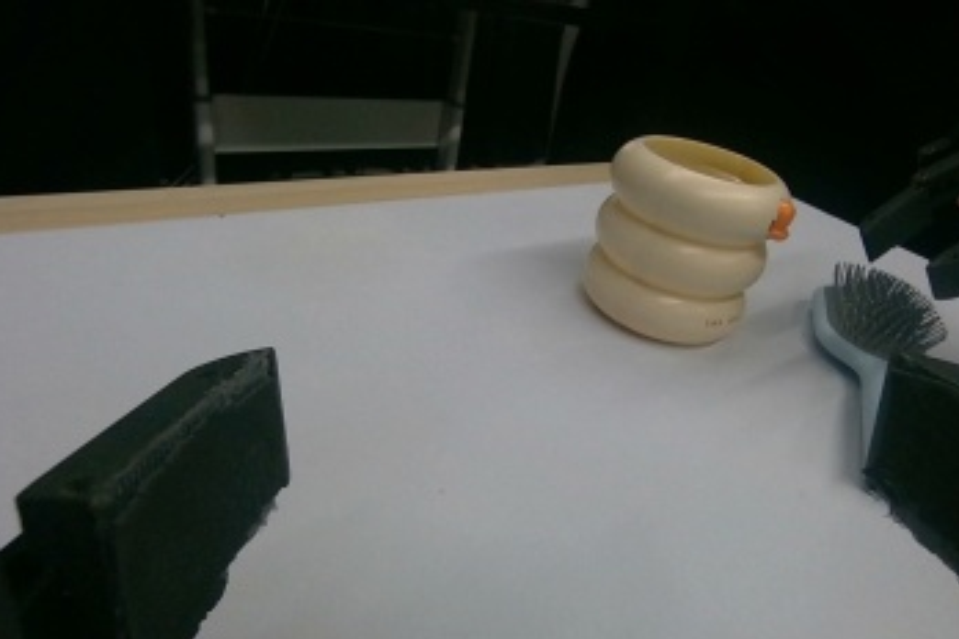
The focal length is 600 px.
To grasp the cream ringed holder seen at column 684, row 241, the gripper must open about 9.7 cm.
